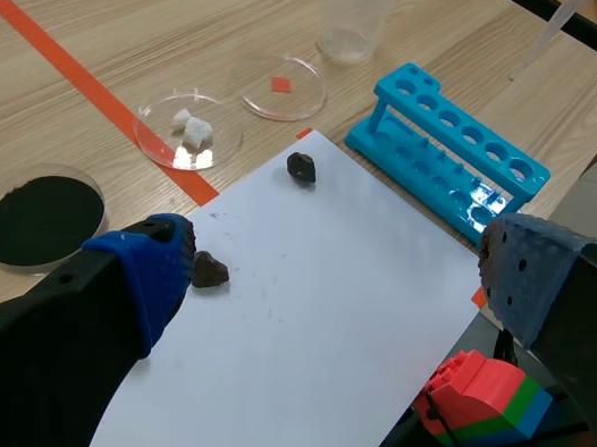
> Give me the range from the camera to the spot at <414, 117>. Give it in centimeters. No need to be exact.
35
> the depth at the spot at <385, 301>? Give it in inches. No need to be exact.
13
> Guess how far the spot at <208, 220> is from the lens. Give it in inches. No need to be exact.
14
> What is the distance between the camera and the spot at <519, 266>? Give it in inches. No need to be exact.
4
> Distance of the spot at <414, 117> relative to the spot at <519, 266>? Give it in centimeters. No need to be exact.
27
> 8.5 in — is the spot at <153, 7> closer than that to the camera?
no
